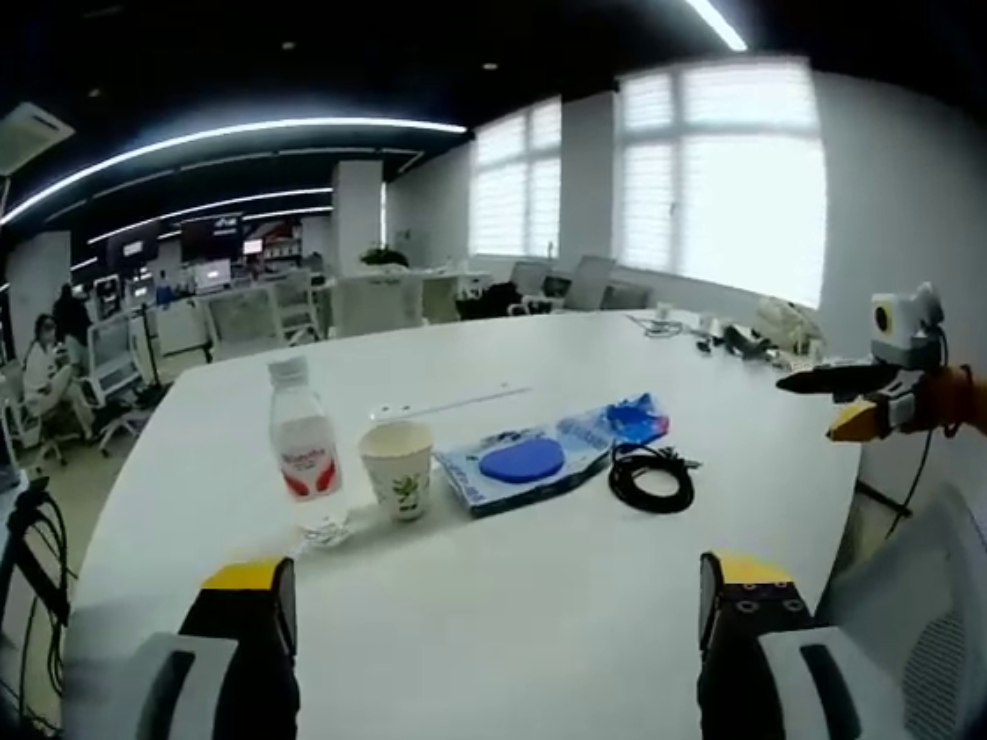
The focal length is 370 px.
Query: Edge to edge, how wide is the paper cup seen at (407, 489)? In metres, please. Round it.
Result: About 0.06 m.
